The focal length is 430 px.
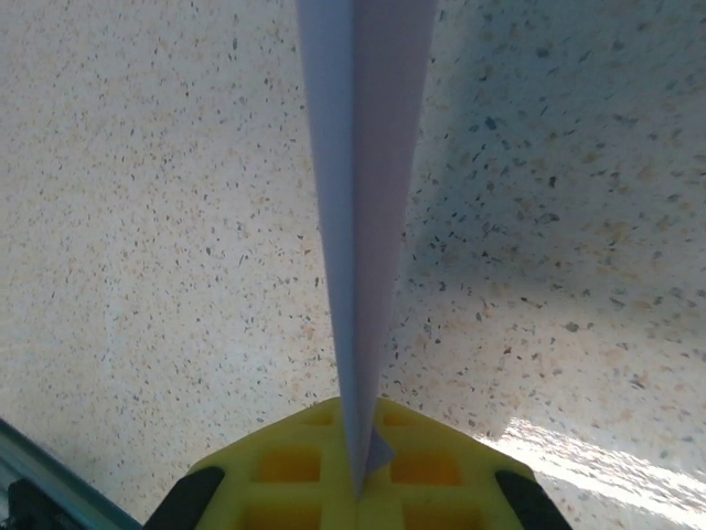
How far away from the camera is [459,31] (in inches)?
6.03

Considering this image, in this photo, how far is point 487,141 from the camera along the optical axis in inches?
5.95

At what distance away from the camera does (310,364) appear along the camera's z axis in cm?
20.0

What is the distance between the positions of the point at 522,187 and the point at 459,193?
22 millimetres

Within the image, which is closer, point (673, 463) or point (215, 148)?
point (673, 463)

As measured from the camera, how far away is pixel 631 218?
13.0 cm

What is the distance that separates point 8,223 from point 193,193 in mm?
243

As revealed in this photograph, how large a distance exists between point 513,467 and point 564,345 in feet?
0.30

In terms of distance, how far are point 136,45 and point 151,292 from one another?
147mm

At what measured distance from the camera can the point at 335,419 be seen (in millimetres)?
79

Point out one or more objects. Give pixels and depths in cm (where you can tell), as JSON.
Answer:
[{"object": "table", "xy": [132, 221], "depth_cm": 26.6}, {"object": "plane", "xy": [359, 221]}]

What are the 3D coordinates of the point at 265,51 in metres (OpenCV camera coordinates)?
(-0.041, -0.100, 0.201)

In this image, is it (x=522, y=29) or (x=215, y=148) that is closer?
(x=522, y=29)

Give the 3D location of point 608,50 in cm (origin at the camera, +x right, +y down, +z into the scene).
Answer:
(7.8, -6.6, 13.0)

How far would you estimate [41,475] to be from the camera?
0.37m

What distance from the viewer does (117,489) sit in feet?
0.98

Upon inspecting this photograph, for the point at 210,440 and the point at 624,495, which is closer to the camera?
the point at 624,495

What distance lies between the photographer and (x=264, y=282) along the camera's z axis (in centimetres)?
21.2
